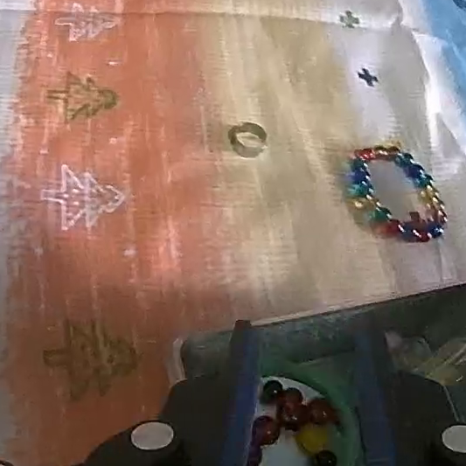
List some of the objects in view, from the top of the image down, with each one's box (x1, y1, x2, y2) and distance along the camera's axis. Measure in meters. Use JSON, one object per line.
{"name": "small green ring", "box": [227, 122, 268, 158], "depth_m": 0.307}
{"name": "colorful bead bracelet", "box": [347, 143, 448, 242], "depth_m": 0.316}

